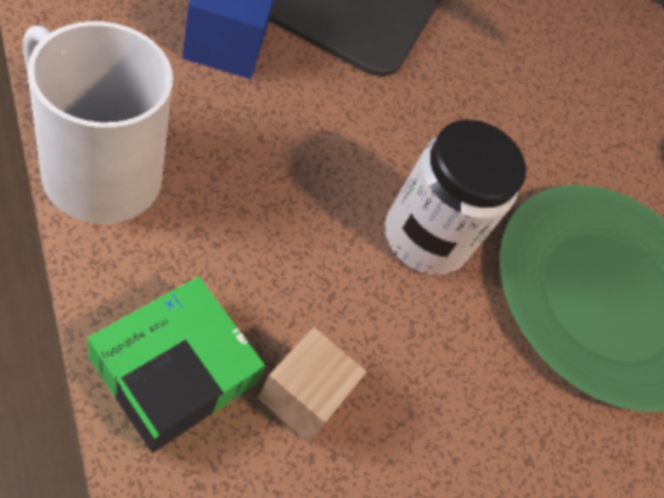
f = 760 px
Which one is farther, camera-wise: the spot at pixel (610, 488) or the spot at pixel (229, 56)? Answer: The spot at pixel (229, 56)
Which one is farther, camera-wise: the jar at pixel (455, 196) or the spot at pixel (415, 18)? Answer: The spot at pixel (415, 18)
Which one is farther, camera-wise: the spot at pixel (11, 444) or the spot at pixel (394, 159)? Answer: The spot at pixel (11, 444)
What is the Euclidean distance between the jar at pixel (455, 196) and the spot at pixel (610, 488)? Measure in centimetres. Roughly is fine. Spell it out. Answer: Twenty-three centimetres
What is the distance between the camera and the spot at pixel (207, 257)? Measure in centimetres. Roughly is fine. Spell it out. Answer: Fifty-four centimetres
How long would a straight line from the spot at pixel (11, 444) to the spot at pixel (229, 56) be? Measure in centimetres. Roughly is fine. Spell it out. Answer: Eighty centimetres
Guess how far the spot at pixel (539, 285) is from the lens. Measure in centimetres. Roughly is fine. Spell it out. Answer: Fifty-nine centimetres
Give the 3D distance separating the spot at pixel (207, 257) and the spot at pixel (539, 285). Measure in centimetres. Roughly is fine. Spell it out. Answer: Twenty-six centimetres
